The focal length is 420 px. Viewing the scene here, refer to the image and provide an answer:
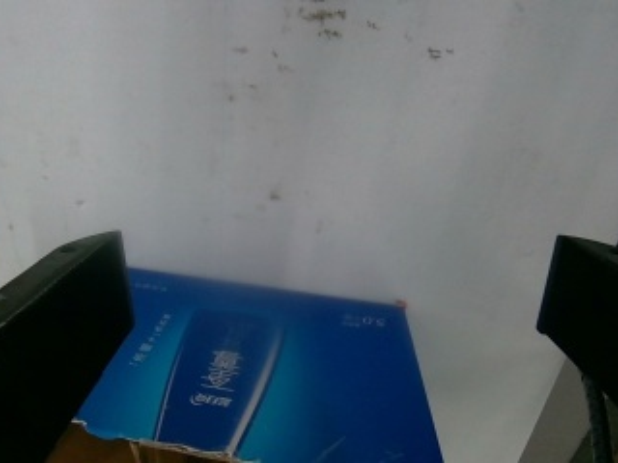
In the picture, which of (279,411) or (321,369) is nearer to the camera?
(279,411)

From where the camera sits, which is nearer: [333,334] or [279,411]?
[279,411]

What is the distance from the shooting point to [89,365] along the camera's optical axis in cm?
7.8

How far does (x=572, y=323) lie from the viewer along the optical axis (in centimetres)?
8.9

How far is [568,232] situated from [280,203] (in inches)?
8.38

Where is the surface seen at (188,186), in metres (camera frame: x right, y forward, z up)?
(-0.091, 0.311, 0.034)

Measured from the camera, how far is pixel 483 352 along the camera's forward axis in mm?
358

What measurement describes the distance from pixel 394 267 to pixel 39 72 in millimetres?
296

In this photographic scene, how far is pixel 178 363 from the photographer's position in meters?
0.244

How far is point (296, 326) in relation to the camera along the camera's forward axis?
0.295m

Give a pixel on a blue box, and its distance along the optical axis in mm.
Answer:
[298,377], 250 mm

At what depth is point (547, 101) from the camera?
0.920 ft

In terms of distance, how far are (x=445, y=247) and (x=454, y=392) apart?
14.3 centimetres

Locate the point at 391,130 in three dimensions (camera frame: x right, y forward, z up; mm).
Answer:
(56, 291, 70)

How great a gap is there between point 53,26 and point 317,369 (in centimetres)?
28.6

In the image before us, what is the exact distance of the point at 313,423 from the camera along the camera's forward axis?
0.220 meters

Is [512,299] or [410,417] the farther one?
[512,299]

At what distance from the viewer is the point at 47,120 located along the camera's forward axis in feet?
0.970
